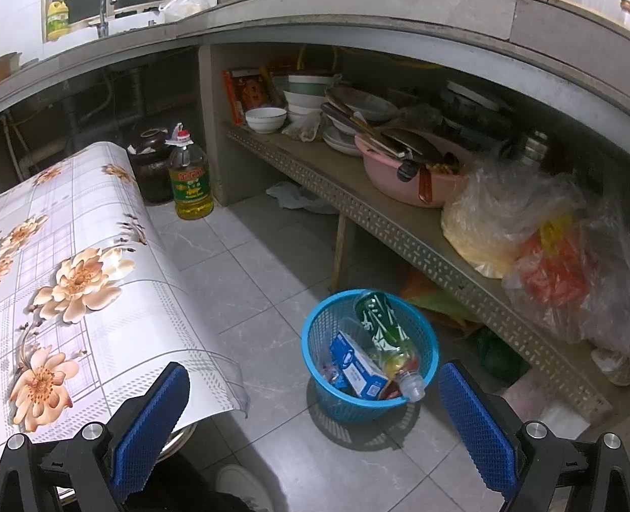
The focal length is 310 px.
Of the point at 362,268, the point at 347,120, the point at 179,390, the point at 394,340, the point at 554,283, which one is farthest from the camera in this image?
the point at 362,268

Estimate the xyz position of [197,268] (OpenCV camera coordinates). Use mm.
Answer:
(-374, 34, 946)

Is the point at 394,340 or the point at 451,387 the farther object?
the point at 394,340

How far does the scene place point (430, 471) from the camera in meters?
0.518

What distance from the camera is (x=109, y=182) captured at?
0.434 metres

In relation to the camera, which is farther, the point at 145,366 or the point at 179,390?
the point at 145,366

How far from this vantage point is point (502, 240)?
0.405 meters

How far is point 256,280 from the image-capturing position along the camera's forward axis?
36.10 inches

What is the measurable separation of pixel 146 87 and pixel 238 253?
0.943m

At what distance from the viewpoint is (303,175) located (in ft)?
2.420

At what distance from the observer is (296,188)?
1243mm

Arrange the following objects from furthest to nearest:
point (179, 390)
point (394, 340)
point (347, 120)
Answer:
point (347, 120) > point (394, 340) > point (179, 390)

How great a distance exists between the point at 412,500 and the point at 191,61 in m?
1.783

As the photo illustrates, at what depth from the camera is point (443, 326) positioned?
2.591ft

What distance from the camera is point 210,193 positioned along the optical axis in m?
1.162

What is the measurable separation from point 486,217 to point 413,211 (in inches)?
6.72

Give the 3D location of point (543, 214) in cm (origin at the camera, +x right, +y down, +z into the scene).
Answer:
(33.5, -6.9, 36.8)

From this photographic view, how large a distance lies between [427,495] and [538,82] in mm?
719

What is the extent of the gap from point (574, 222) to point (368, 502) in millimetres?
617

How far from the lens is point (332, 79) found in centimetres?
79.1

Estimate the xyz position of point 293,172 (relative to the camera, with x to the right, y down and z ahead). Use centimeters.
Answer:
(-5.3, -21.2, 77.0)

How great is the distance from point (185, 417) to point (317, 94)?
2.829 feet

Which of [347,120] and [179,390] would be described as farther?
[347,120]
